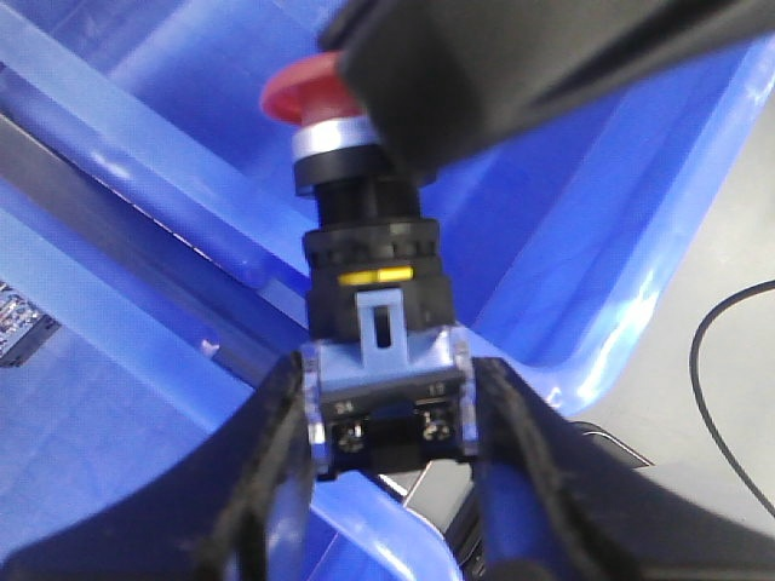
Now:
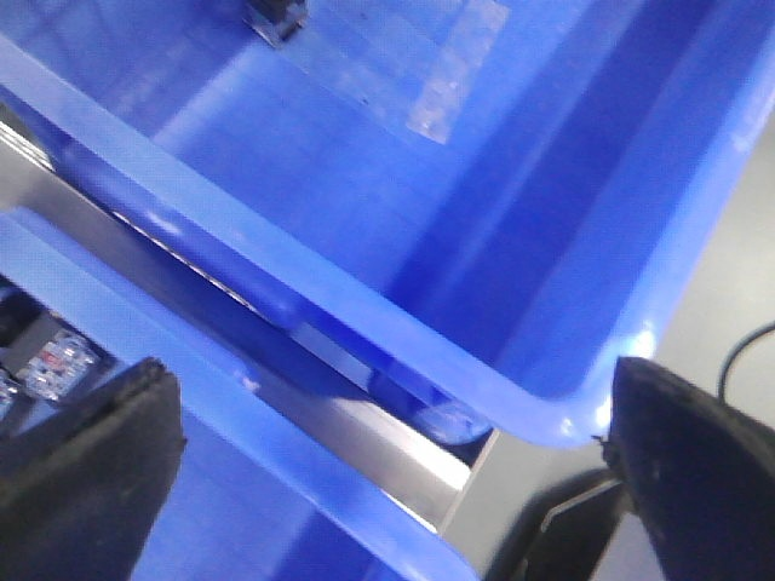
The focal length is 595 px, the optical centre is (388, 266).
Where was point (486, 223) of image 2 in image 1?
[469, 178]
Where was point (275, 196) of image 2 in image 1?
[244, 143]
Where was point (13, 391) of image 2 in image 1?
out of view
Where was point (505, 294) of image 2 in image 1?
[488, 254]
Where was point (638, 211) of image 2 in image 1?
[635, 167]
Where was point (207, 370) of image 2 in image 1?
[158, 333]
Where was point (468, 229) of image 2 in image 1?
[450, 184]
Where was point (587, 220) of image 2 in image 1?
[576, 178]
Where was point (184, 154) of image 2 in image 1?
[143, 93]
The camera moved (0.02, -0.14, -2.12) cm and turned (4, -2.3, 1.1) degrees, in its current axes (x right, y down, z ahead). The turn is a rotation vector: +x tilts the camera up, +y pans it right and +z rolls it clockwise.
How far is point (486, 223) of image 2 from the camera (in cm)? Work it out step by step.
Same point in image 1: (469, 178)
Lens distortion: small
With the camera's turn undone = (469, 178) rotated by (-4, 2.3, -1.1) degrees = (491, 218)
Shift in x = 491 - 486 = 5 px, too small to triangulate
Depth by eye ≈ 39.2 cm
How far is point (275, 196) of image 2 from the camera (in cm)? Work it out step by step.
Same point in image 1: (244, 143)
Lens distortion: small
With the camera's turn undone = (244, 143) rotated by (-4, 2.3, -1.1) degrees = (269, 189)
Shift in y = 189 - 196 = -7 px, too small to triangulate
Depth by eye ≈ 38.0 cm
